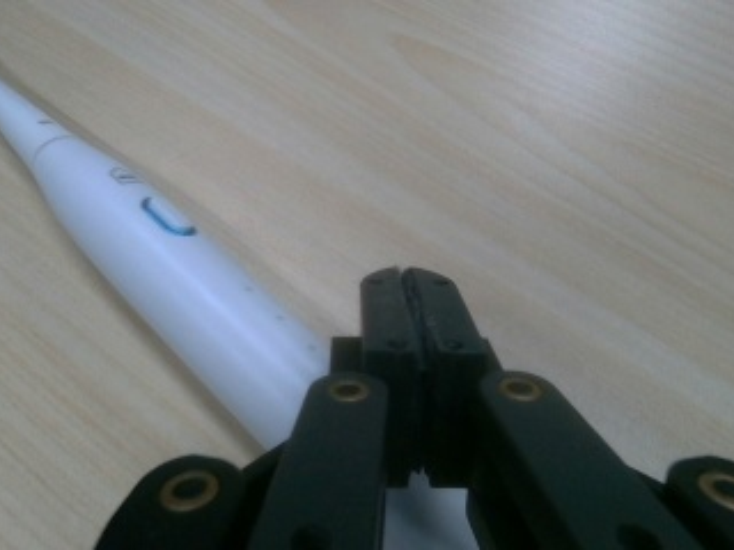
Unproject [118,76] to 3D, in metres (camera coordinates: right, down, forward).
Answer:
(-0.086, -0.068, 0.169)

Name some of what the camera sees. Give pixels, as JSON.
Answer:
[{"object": "toothbrush", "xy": [136, 230]}]

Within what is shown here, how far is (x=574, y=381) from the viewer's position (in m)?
0.132

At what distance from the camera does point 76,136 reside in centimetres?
15.2

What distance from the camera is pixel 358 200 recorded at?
0.152 m

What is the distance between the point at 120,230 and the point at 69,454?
57 millimetres

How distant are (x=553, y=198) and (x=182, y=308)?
11.5 cm

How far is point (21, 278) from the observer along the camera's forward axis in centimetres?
13.7

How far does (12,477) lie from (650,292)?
17.3 cm

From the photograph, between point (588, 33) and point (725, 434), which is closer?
point (725, 434)

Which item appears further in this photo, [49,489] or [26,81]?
[26,81]

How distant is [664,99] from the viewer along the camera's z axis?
6.85 inches

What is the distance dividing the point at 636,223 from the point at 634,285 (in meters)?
0.021

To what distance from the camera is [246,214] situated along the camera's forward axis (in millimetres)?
148

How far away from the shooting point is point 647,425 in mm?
128

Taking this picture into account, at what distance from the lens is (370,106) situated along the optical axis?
0.549 feet

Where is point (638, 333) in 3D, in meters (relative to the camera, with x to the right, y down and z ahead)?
(0.075, 0.016, 0.138)

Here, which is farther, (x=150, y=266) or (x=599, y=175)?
(x=599, y=175)
